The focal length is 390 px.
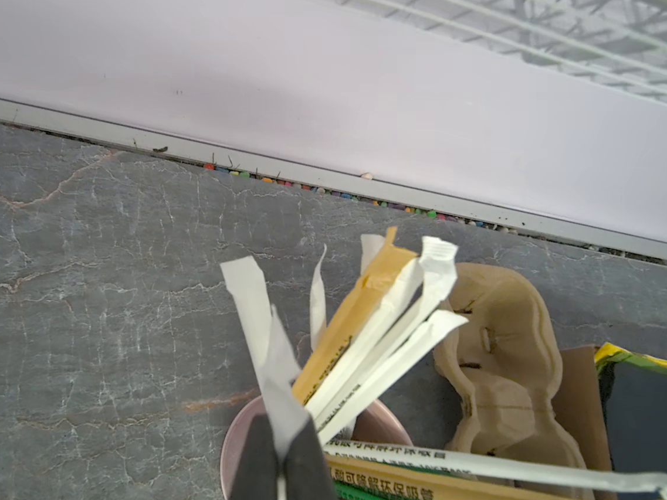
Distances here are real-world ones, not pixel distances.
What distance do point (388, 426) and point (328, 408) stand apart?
0.040 m

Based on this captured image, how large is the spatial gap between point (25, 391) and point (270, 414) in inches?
10.48

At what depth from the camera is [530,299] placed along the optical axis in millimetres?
372

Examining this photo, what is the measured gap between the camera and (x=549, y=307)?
0.444m

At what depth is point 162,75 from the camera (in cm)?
31.1

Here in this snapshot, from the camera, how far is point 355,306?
0.156 m

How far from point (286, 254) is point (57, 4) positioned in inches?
10.10

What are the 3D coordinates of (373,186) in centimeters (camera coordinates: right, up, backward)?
(4.1, 6.6, -43.6)

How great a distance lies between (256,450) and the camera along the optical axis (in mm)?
81

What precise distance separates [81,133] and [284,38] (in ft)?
0.687

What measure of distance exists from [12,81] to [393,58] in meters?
0.336

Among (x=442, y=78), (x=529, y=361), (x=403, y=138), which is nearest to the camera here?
(x=442, y=78)

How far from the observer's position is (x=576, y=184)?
459 mm

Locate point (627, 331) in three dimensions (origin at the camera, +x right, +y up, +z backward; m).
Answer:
(0.298, -0.076, -0.470)

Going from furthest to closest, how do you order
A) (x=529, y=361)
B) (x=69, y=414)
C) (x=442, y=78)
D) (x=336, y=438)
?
(x=529, y=361)
(x=442, y=78)
(x=69, y=414)
(x=336, y=438)

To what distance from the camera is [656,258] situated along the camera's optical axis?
0.552 m

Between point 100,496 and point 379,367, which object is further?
point 100,496

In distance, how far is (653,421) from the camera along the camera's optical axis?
1.219 feet

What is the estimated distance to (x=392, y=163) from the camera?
0.426 m

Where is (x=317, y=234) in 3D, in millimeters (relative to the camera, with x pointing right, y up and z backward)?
(-17, 15, -378)

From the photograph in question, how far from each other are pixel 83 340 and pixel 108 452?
0.247ft

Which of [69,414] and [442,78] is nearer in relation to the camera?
[69,414]

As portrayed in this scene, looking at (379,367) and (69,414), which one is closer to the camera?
(379,367)
